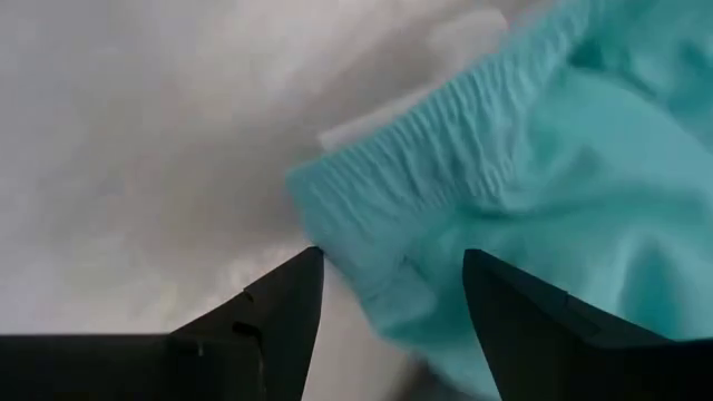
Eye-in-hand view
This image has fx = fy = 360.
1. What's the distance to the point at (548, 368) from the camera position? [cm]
6.6 centimetres.
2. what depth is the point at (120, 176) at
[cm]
10.7 centimetres.
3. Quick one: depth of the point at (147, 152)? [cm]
10.8 centimetres.
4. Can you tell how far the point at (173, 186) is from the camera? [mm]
113 millimetres.
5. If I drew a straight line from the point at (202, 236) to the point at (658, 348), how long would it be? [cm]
11.7 centimetres.
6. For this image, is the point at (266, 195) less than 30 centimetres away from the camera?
Yes.
